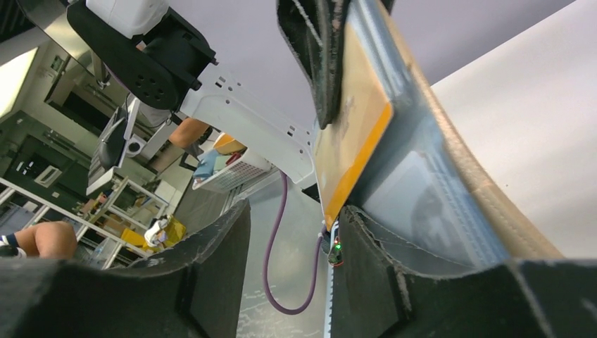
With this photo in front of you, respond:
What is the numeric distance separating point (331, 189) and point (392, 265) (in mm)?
76

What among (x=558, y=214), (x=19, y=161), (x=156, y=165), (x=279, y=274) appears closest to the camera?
(x=558, y=214)

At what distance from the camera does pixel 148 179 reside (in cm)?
476.2

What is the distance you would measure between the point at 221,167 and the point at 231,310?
856 mm

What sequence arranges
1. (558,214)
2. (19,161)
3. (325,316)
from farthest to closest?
1. (19,161)
2. (325,316)
3. (558,214)

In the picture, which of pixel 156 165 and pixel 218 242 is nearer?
pixel 218 242

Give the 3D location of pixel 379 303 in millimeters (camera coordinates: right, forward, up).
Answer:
(20, 73, -32)

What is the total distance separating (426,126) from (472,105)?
19.38 inches

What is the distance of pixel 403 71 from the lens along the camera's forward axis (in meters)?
0.09

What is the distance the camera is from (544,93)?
1.371 ft

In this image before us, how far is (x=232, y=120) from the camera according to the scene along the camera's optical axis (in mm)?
368

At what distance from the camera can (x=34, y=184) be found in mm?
3937

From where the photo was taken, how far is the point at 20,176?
3.87 metres

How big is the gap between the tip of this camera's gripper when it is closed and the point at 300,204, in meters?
0.53

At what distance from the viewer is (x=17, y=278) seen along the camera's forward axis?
33 mm

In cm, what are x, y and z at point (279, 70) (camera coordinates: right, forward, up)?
(-4.0, 68.0, 22.3)

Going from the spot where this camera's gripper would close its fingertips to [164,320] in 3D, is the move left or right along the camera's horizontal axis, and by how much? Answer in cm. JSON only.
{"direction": "left", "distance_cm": 2.3}

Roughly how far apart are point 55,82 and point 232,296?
17.629 feet

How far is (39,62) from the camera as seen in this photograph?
4036 mm

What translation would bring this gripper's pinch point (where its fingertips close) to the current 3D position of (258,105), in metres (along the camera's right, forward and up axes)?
(-0.046, 0.234, 0.097)

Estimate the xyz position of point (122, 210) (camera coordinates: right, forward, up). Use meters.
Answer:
(-2.461, 4.276, -0.567)

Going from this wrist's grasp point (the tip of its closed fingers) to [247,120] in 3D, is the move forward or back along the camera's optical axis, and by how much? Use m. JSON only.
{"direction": "forward", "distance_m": 0.219}

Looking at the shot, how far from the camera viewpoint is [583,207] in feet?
1.01

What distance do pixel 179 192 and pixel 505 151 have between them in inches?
188.98

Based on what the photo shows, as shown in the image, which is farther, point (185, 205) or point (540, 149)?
point (185, 205)

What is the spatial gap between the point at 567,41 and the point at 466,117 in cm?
16.7

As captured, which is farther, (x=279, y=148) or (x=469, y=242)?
(x=279, y=148)
